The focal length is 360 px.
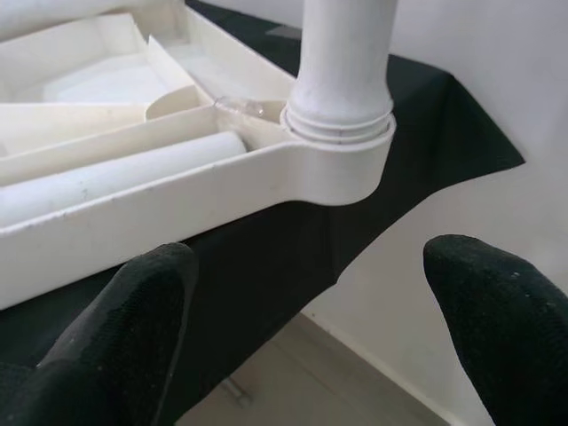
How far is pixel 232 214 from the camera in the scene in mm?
204

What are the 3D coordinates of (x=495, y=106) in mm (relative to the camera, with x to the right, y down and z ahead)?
(191, -97, 333)

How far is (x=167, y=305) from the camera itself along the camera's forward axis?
0.079 m

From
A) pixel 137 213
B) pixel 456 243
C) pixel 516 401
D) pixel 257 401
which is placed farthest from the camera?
pixel 257 401

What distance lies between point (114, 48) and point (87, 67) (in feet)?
0.101

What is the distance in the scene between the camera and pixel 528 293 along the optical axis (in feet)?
0.218

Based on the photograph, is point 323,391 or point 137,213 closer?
point 137,213

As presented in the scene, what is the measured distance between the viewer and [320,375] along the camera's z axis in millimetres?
847

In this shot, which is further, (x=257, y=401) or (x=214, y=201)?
(x=257, y=401)

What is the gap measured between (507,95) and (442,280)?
0.304 metres

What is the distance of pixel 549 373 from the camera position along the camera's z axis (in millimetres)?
61

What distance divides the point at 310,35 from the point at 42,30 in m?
0.273

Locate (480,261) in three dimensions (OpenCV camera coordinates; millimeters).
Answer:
(42, 11, 80)

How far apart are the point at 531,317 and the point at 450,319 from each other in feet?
0.085

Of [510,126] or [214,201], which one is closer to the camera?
[214,201]

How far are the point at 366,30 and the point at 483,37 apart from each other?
0.709 feet

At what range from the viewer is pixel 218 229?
208 mm

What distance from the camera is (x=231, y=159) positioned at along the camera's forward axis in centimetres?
17.8

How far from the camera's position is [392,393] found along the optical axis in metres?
0.832

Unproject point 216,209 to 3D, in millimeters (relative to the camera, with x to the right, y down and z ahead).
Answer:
(-38, -1, 196)

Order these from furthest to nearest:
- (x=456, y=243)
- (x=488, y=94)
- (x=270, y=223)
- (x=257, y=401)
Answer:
(x=257, y=401) > (x=488, y=94) > (x=270, y=223) > (x=456, y=243)

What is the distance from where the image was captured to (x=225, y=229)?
209mm

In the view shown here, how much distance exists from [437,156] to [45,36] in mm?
383
